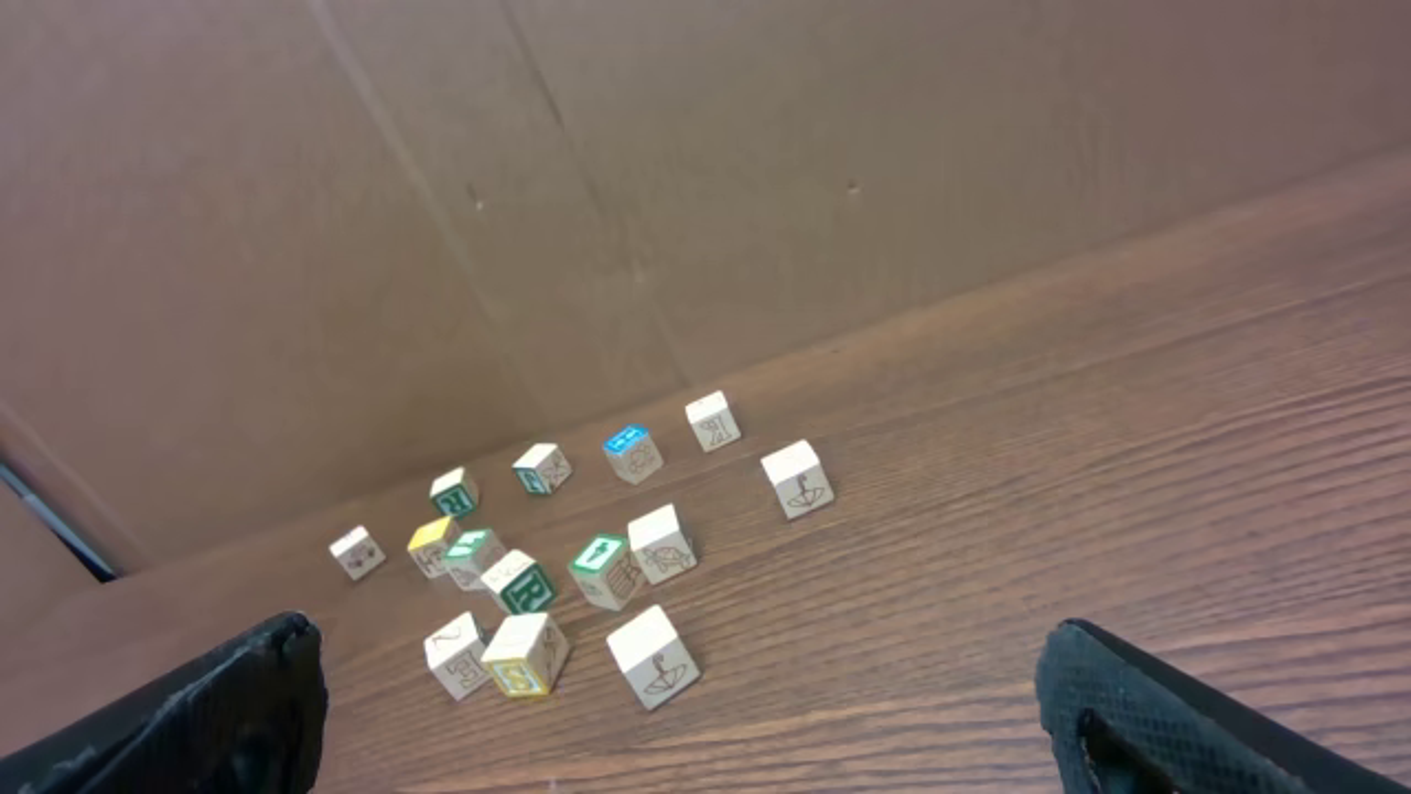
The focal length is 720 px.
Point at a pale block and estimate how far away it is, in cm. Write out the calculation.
Location: (658, 669)
Endpoints: (630, 623), (675, 694)
Apparent size = sqrt((675 - 630)^2 + (694 - 623)^2) = 84 px
Actual size ≈ 3.9 cm
Depth = focal length * actual size / apparent size = 720 * 3.9 / 84 = 33.4 cm
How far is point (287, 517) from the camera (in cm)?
81.3
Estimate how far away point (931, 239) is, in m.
0.565
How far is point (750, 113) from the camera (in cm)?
54.0
